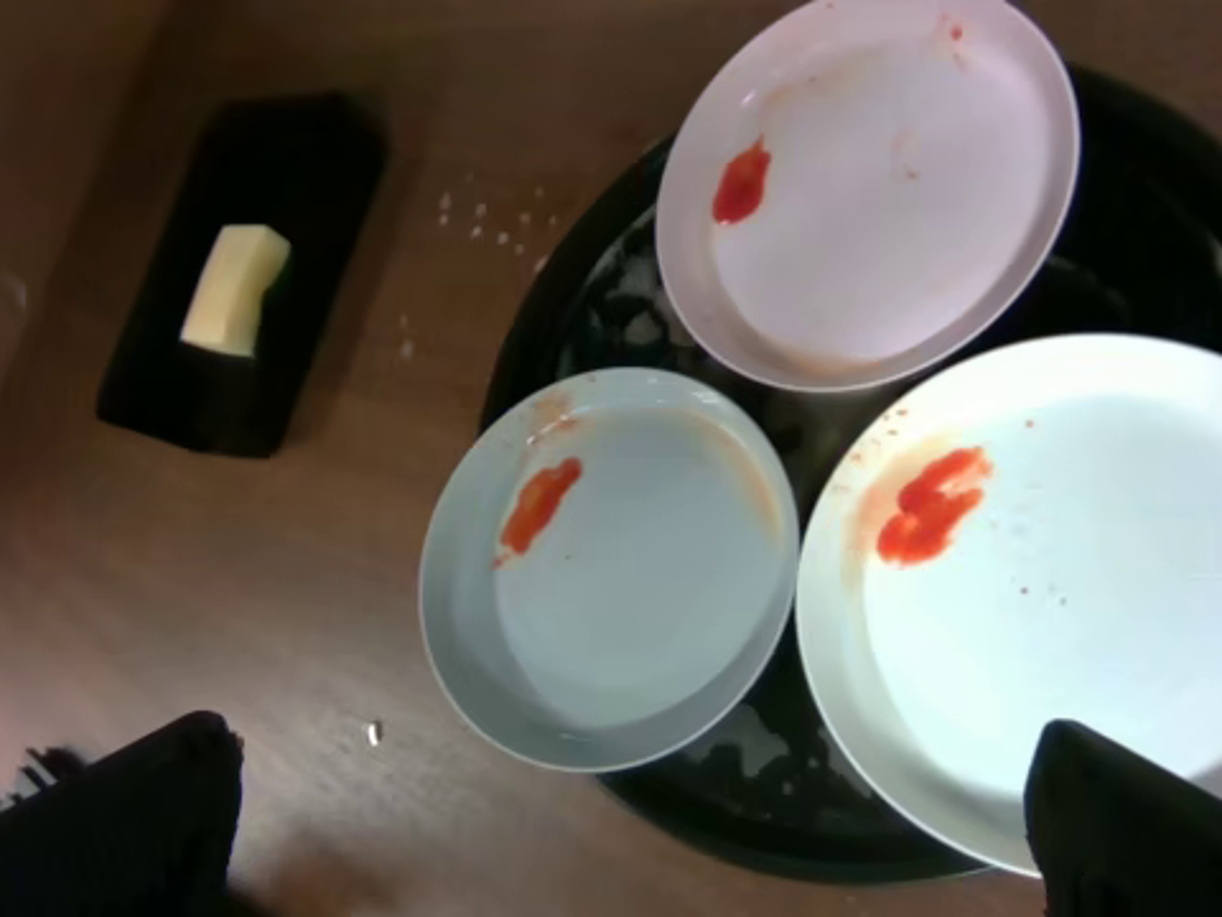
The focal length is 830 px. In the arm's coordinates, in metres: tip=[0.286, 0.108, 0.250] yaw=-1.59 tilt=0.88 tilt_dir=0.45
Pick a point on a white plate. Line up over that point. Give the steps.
White plate: at (1164, 597)
Going straight down, the gripper lands at: (956, 749)
Error right in the picture: about 0.073 m
Error up in the picture: about 0.049 m
Picture right, in the arm's axes = (cos(yaw), sin(yaw)) = (cos(-1.59), sin(-1.59)) = (-0.019, -1.000)
Picture up, in the arm's axes = (-sin(yaw), cos(yaw)) = (1.000, -0.019)
Move = error right * picture right + error up * picture up = 0.073 * (-0.019, -1.000) + 0.049 * (1.000, -0.019) = (0.048, -0.074) m
Goal = tip + move = (0.286, 0.108) + (0.048, -0.074) = (0.334, 0.034) m
Length of the move = sqrt(0.048^2 + (-0.074)^2) = 0.088 m
Lined up already (within 0.02 m)? 0.088 >= 0.02, so no
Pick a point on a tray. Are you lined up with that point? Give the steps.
Tray: at (1177, 263)
Going straight down, the gripper lands at: (956, 749)
Error right in the picture: about 0.099 m
Error up in the picture: about 0.176 m
Picture right, in the arm's axes = (cos(yaw), sin(yaw)) = (cos(-1.59), sin(-1.59)) = (-0.019, -1.000)
Picture up, in the arm's axes = (-sin(yaw), cos(yaw)) = (1.000, -0.019)
Move = error right * picture right + error up * picture up = 0.099 * (-0.019, -1.000) + 0.176 * (1.000, -0.019) = (0.174, -0.102) m
Goal = tip + move = (0.286, 0.108) + (0.174, -0.102) = (0.460, 0.006) m
Length of the move = sqrt(0.174^2 + (-0.102)^2) = 0.202 m
Lined up (within 0.02 m)? 0.202 >= 0.02, so no
